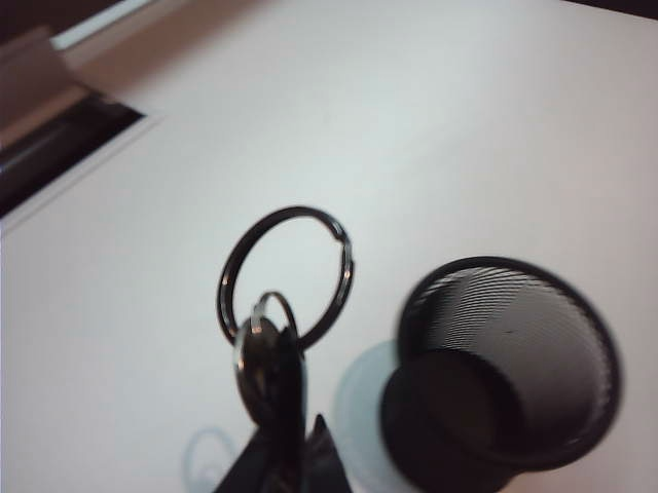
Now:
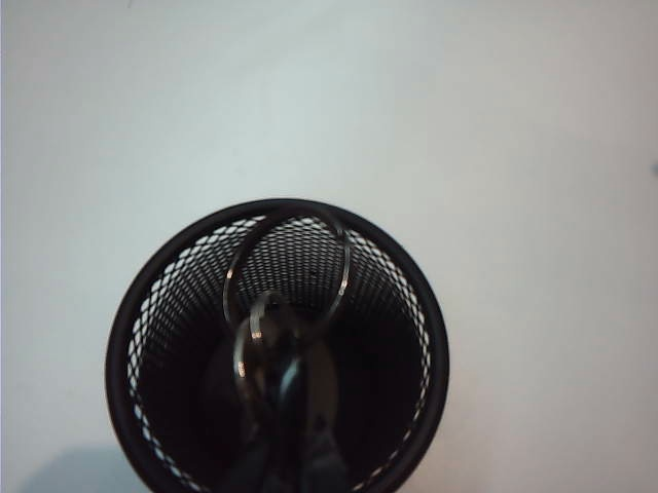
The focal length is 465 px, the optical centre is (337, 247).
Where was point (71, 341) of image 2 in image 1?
hidden
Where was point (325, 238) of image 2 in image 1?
[517, 289]
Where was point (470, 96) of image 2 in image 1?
[588, 202]
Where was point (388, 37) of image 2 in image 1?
[516, 155]
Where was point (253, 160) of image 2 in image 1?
[417, 241]
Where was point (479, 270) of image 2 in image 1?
hidden
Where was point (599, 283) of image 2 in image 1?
out of view
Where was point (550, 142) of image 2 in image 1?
out of view
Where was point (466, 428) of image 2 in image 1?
[608, 466]
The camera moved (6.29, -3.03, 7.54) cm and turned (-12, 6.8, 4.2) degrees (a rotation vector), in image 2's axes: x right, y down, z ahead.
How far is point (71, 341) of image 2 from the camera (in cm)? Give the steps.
Match in image 1: hidden, so can't triangulate
Depth ~ 21.5 cm
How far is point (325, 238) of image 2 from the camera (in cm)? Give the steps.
Match in image 1: (517, 289)
Lens distortion: small
Corrected for the turn = (517, 289) rotated by (12, -6.8, -4.2) degrees = (456, 181)
Disparity in x = 456 - 325 = 131 px
Pixels from centre = 456 - 337 = 119 px
Depth = (focal length * move right - pixels from centre * move ahead) / disparity = (465 * 6.29 - 119 * 7.54) / 131 = (2924.85 - 897.26) / 131 = 2027.59 / 131 = 15.5 cm
